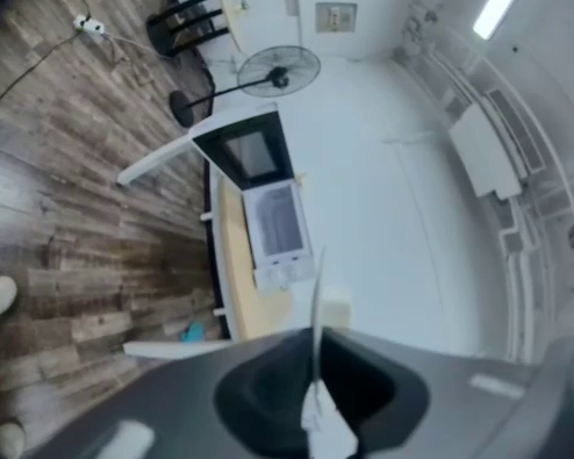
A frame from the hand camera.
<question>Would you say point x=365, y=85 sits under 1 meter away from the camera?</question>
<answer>nope</answer>
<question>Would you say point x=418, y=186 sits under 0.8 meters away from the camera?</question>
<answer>nope</answer>
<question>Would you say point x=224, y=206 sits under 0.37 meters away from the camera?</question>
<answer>nope</answer>
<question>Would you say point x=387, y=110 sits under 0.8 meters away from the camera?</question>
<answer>nope</answer>
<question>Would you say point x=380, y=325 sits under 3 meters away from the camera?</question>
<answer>yep</answer>
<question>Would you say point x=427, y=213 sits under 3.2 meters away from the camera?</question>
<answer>yep</answer>
